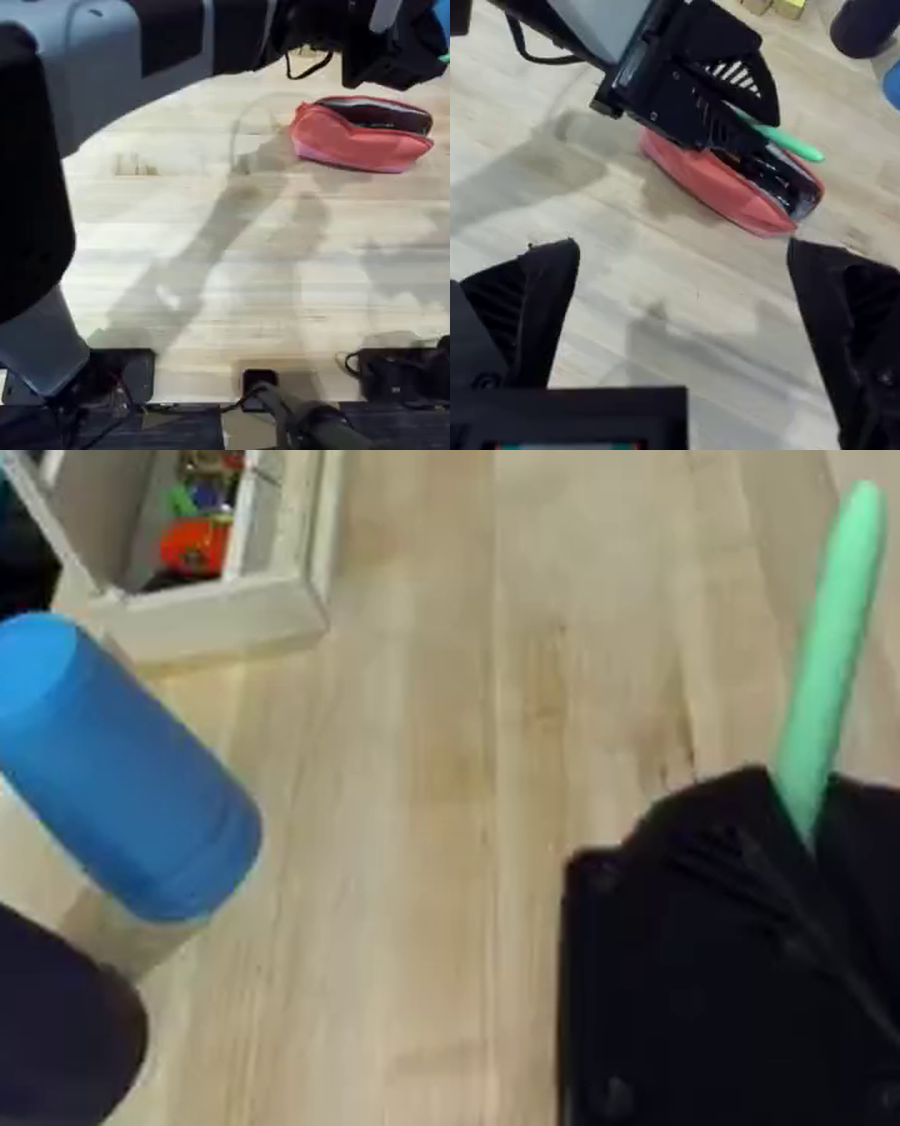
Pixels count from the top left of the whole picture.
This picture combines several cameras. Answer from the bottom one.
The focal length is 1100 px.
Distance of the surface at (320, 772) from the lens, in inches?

21.2 inches

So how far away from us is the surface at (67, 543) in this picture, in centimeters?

54.2 centimeters

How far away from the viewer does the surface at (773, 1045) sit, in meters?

0.130 meters

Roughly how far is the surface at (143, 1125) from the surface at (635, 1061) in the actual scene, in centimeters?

37.7 centimeters

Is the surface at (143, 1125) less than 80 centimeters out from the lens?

yes

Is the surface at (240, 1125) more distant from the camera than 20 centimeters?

yes

